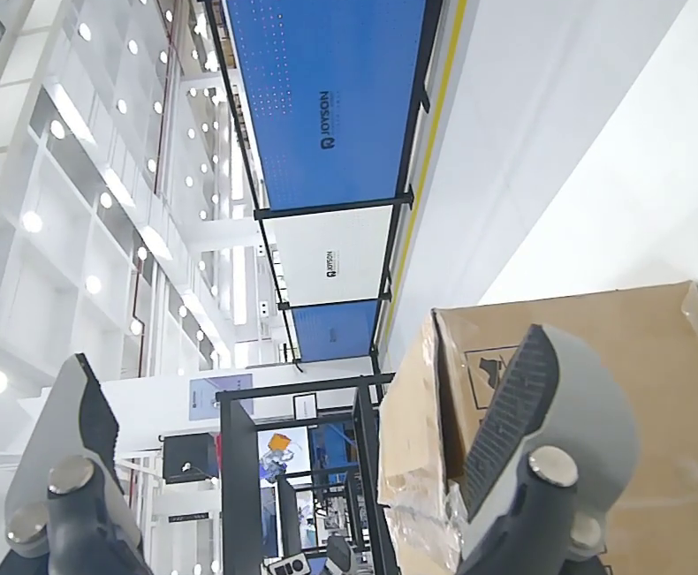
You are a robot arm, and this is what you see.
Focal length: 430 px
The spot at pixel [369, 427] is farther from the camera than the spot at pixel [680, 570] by 77cm.
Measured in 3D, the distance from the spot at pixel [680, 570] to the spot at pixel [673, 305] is 13cm.
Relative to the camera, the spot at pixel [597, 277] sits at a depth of 35cm.
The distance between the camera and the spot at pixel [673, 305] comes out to 23cm.
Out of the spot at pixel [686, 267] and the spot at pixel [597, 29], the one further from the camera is the spot at pixel [597, 29].
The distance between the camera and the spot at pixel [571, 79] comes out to 130cm.
